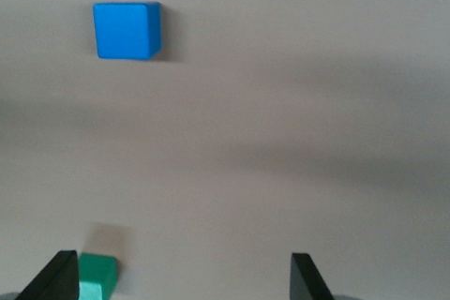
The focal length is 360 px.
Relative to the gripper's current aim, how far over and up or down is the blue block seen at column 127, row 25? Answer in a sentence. In the wrist camera view, aligning the jaws with the blue block seen at column 127, row 25 takes a move of 6.1cm to the left and 13.2cm up.
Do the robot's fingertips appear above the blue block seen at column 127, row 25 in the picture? No.
